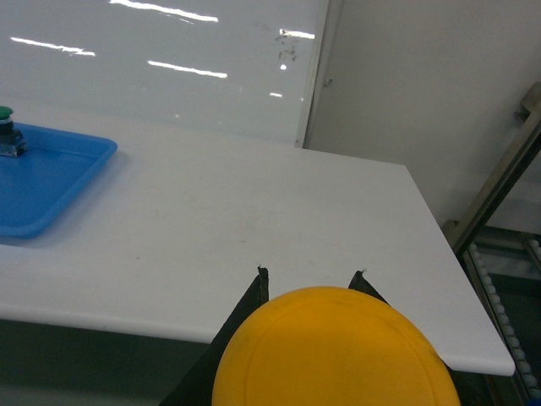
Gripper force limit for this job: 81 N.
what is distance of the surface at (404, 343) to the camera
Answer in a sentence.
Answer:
The depth is 6.7 centimetres.
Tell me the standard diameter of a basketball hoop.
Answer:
A standard basketball hoop is 18 inches (about 46 cm) in diameter.
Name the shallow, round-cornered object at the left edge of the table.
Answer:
A blue tray
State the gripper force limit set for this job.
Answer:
The gripper force limit is 81 N.
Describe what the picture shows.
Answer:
A white table with a blue tray at its left is seen past a rounded yellow-orange part with two dark pointed tips, with a glossy pale panel behind and a metal frame with rollers on the right.
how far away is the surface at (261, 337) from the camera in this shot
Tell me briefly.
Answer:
Roughly 6.7 centimetres from the viewpoint.
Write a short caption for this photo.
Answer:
A gripper reaches toward a mostly empty white tabletop.
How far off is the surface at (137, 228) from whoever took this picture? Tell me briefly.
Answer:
Maybe 49.1 centimetres.
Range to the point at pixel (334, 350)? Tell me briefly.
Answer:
6.6 centimetres or so.
